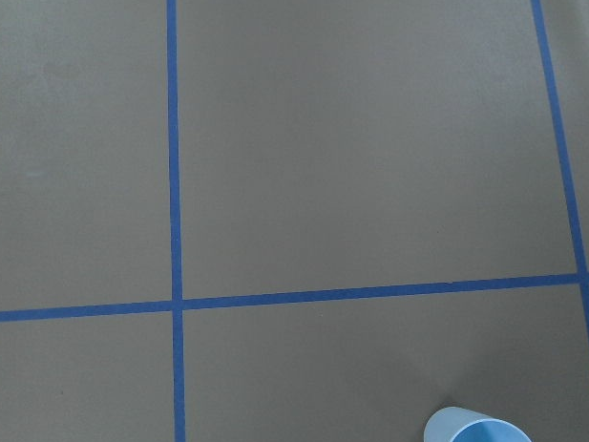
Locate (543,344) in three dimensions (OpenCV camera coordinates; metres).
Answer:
(0.243, 0.120, 0.433)

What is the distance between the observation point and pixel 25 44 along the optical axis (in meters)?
0.477

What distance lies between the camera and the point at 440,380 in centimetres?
42.8

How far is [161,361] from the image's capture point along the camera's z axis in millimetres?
428

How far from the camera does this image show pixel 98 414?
41.9 centimetres

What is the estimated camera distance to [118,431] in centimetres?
41.7

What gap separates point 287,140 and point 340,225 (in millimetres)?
105

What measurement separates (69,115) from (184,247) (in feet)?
0.619

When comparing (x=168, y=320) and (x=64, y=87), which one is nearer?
(x=168, y=320)

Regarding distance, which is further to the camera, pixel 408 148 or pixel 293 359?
pixel 408 148

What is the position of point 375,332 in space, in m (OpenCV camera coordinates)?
(0.079, 0.109, 0.434)

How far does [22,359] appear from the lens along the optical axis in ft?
1.399

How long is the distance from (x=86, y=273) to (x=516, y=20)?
20.86 inches

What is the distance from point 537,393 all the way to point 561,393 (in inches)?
0.91

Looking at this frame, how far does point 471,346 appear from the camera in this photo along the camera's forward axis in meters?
0.433

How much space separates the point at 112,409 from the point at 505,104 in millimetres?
502

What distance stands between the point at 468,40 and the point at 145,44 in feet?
1.150

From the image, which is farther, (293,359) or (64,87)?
(64,87)

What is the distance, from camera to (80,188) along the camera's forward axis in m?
0.454

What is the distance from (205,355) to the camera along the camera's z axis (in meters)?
0.430

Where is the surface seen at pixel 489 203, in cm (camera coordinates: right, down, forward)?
(19.9, -1.8, 45.4)
